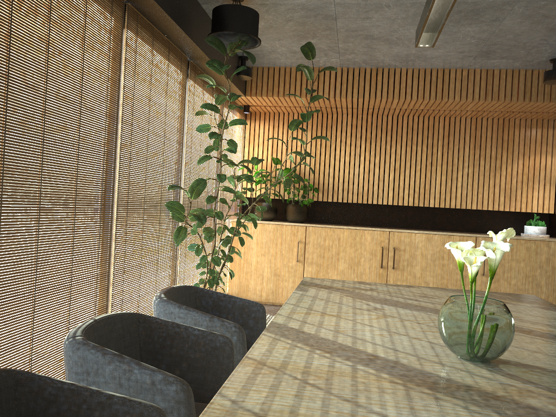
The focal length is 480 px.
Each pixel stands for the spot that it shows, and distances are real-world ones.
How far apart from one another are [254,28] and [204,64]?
114cm

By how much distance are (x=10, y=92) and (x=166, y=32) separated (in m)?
2.16

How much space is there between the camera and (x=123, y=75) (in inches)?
152

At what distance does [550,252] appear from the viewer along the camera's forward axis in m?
6.76

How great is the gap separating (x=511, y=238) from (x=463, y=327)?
5.59 meters

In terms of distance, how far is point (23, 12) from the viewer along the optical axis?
8.79 feet

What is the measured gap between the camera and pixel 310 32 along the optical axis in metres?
5.44

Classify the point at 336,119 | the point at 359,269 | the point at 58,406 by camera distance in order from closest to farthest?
the point at 58,406 < the point at 359,269 < the point at 336,119

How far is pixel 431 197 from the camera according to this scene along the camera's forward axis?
7.60m

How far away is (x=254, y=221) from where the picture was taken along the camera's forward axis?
5507mm

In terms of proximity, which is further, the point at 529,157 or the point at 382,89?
the point at 529,157

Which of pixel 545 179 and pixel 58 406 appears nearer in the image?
pixel 58 406

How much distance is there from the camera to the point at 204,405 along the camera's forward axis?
235cm

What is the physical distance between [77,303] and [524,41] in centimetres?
524

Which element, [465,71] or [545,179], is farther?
[545,179]

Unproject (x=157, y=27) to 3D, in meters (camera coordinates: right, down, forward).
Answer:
(-1.09, -1.64, 4.36)

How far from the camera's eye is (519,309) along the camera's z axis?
312 cm

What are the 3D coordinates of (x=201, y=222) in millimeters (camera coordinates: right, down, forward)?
(-737, 134, 4651)

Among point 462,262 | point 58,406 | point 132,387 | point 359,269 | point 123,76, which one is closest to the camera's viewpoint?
point 58,406

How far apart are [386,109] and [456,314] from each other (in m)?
5.77

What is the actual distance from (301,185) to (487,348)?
570 centimetres

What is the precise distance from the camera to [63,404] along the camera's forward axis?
1.57 m

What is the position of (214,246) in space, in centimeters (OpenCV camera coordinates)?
(-71, 43, 542)
